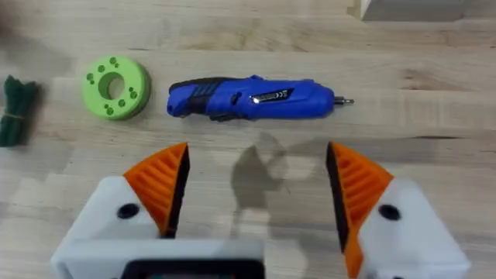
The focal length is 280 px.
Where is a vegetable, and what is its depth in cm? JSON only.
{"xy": [15, 108], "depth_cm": 39.2}
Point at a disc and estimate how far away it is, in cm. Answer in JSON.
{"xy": [116, 87], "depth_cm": 39.5}
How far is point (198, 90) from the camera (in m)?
0.345
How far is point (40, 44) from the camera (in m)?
0.418
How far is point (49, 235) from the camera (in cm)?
38.8
